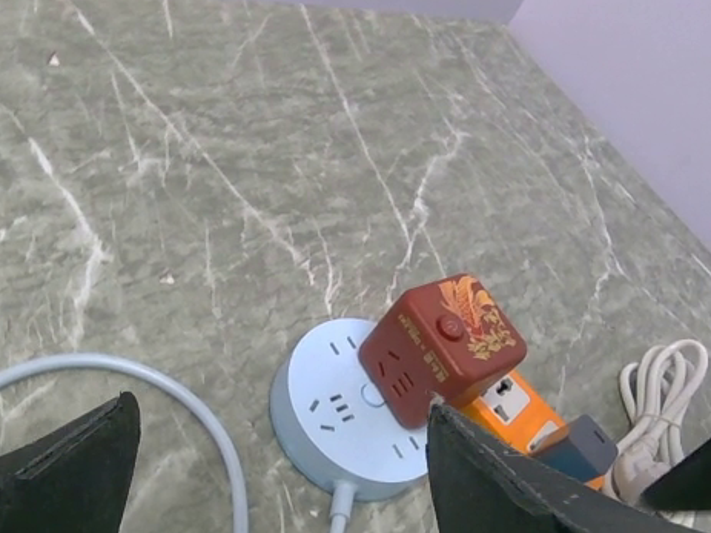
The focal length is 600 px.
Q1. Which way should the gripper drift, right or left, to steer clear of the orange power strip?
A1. left

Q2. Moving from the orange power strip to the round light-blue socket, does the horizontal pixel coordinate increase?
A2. no

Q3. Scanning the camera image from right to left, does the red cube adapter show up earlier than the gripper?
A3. yes

